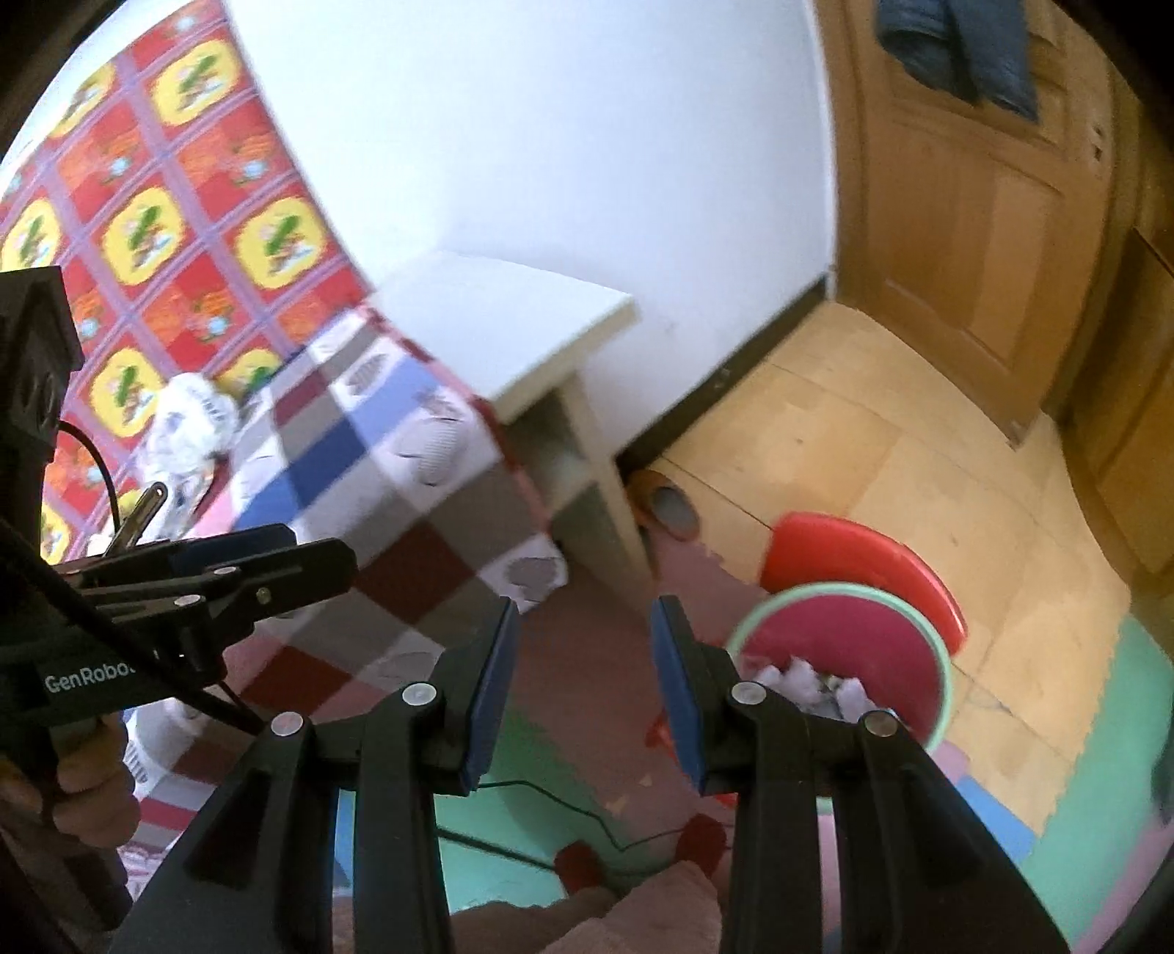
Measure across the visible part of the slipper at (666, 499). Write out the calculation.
Actual size: about 10.9 cm
Opposite edges: (656, 525), (674, 483)
Apparent size = sqrt((674 - 656)^2 + (525 - 483)^2) = 46 px
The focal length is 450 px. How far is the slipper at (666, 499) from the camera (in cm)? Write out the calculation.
Distance from the camera = focal length * actual size / apparent size = 450 * 10.9 / 46 = 106.6 cm
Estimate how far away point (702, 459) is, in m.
1.15
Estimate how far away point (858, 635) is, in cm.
44.4
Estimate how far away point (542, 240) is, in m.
0.65
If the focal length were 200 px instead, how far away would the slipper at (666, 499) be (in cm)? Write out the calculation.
Distance from the camera = focal length * actual size / apparent size = 200 * 10.9 / 46 = 47.4 cm
